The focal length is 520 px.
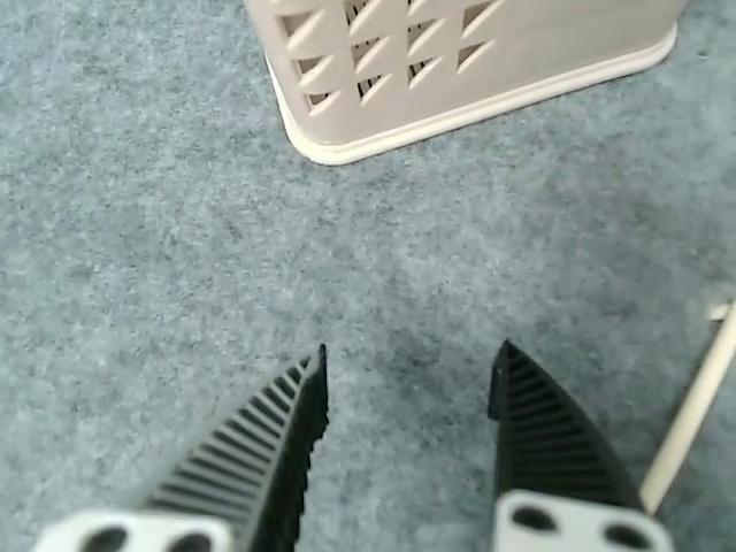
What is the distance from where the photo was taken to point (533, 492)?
0.077 m

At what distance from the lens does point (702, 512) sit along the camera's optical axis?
0.142 meters

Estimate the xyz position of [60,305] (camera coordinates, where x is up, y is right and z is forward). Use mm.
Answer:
(-11, -93, 164)

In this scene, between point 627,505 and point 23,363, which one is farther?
point 23,363

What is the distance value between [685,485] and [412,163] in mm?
122

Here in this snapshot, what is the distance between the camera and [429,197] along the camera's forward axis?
0.168 m

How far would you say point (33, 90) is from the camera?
18.9 cm

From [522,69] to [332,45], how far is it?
0.221ft

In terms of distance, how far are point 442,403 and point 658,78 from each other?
0.128m

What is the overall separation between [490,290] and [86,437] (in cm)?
12.7

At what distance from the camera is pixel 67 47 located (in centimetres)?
19.3

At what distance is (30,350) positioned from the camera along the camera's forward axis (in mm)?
161

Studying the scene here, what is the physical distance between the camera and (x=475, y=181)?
169 mm

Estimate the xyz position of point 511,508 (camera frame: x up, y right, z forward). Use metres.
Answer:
(-0.033, 0.021, 0.073)

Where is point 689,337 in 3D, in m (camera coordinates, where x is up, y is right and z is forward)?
(-0.019, 0.096, 0.152)

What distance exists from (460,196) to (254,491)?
0.115 m

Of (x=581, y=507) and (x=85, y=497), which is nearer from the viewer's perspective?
(x=581, y=507)

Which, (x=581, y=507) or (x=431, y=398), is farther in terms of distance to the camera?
(x=431, y=398)

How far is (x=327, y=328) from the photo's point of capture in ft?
0.520

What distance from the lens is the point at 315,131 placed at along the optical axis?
165 mm
